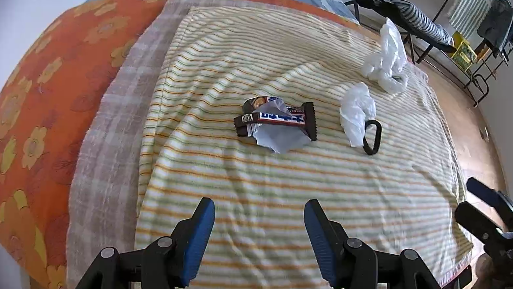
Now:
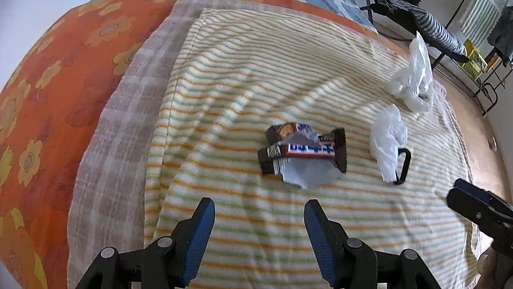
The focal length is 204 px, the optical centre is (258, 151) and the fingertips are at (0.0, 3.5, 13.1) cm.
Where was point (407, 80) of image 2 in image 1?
[378, 62]
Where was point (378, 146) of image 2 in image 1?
[343, 115]
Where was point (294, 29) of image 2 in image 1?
[273, 22]
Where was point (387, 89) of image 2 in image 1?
[361, 72]
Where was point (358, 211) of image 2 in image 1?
[330, 175]
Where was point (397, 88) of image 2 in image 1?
[369, 69]
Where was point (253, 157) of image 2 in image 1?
[232, 126]
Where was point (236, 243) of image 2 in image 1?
[217, 199]
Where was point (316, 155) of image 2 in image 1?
[286, 123]
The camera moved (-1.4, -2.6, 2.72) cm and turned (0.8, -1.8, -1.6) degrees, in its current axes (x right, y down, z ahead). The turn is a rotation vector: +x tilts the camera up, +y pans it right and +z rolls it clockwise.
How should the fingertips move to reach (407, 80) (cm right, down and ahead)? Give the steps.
In image 1: (378, 62)
Lens distortion: too large to triangulate
Estimated depth ≈ 21.2 cm
Right of the camera ≈ 20.6 cm
Down from the camera ≈ -9.8 cm
From the fingertips = (right, down, depth) - fingertips = (20.6, -9.8, 21.2) - (0.0, 3.5, 13.1) = (20.6, -13.3, 8.1) cm
Between the fingers? no
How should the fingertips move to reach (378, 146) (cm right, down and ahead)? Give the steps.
In image 1: (343, 115)
Lens distortion: too large to triangulate
Estimated depth ≈ 15.6 cm
Right of the camera ≈ 10.5 cm
Down from the camera ≈ -0.4 cm
From the fingertips = (right, down, depth) - fingertips = (10.5, -0.4, 15.6) - (0.0, 3.5, 13.1) = (10.5, -3.9, 2.5) cm
Between the fingers? no
